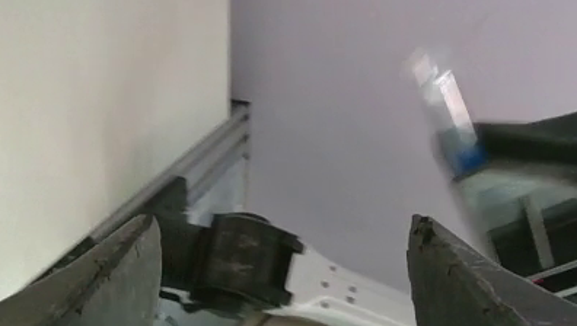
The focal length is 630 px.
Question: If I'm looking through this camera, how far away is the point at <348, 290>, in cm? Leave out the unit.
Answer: 57.1

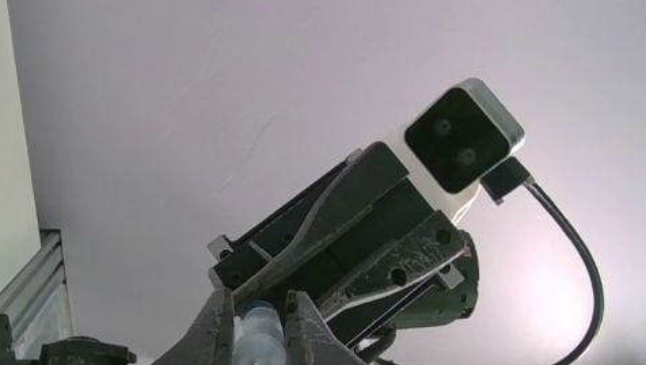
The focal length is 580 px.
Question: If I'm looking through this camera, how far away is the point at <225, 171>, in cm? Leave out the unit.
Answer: 78.6

